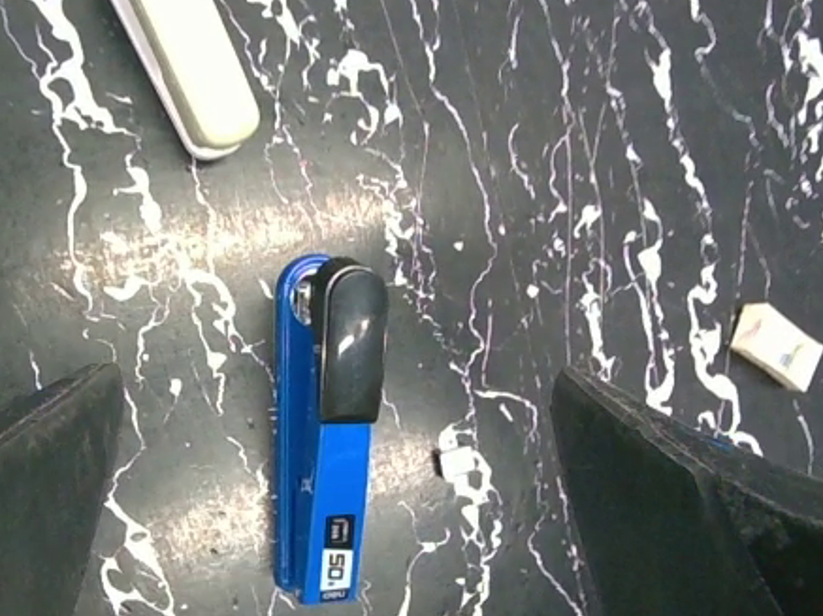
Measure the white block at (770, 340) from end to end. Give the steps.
Real size ≈ 5.6 cm
Opposite edges: (739, 319), (814, 370)
Size in pixels = √((814 − 739)² + (370 − 319)²) = 91 px
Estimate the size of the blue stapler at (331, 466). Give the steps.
Real size ≈ 14.4 cm
Opposite edges: (331, 259), (331, 601)
Size in pixels = 601 − 259 = 342 px
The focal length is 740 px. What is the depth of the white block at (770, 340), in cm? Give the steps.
Distance = focal length × real size / size in pixels = 740 × 5.6 / 91 = 45.5 cm
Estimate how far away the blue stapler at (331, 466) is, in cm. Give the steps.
Distance = focal length × real size / size in pixels = 740 × 14.4 / 342 = 31.2 cm
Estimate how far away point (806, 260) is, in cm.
45.7
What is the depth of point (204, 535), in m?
0.327
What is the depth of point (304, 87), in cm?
35.2
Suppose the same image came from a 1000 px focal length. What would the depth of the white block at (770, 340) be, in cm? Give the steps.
Distance = focal length × real size / size in pixels = 1000 × 5.6 / 91 = 61.5 cm
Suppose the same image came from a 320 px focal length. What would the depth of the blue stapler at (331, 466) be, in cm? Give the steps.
Distance = focal length × real size / size in pixels = 320 × 14.4 / 342 = 13.5 cm
